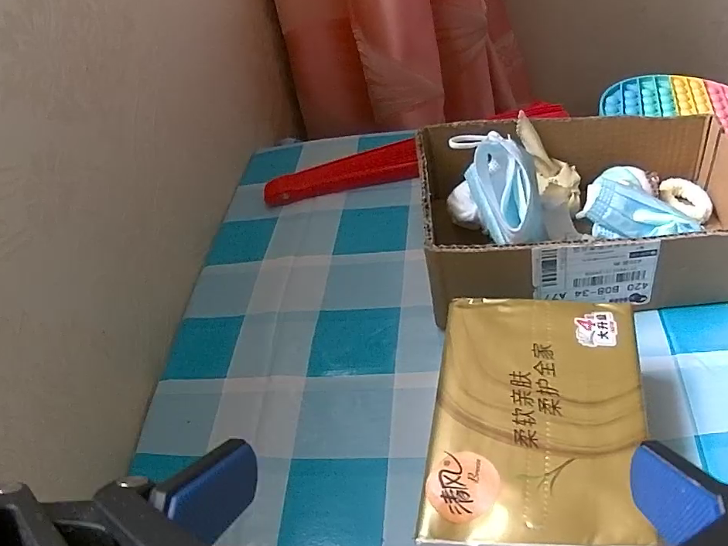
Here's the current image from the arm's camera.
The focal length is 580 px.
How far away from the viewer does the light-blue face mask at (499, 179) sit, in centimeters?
Looking through the camera, the light-blue face mask at (499, 179) is about 32 cm away.
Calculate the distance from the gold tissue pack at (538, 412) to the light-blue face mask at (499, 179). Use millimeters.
Measured in 3D, the distance from the gold tissue pack at (538, 412) to the light-blue face mask at (499, 179) is 147 mm.
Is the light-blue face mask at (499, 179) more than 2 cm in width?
Yes
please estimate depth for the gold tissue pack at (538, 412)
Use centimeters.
In this image, the depth of the gold tissue pack at (538, 412) is roughly 24 cm.
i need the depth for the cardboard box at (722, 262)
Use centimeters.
The cardboard box at (722, 262) lies at roughly 32 cm from the camera.
